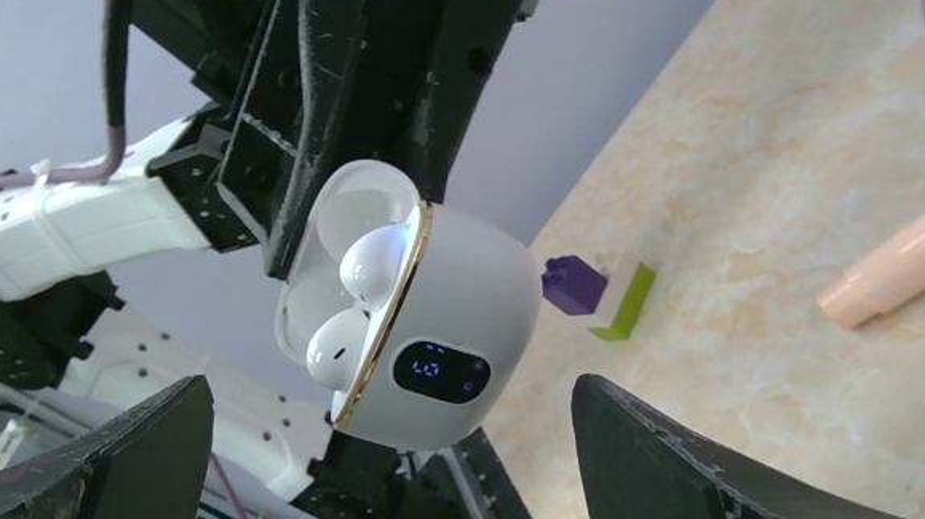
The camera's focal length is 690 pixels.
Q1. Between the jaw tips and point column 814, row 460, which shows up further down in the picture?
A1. Point column 814, row 460.

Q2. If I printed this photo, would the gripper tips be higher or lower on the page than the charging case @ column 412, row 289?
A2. Lower.

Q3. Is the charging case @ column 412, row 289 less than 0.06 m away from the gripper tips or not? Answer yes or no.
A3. Yes.

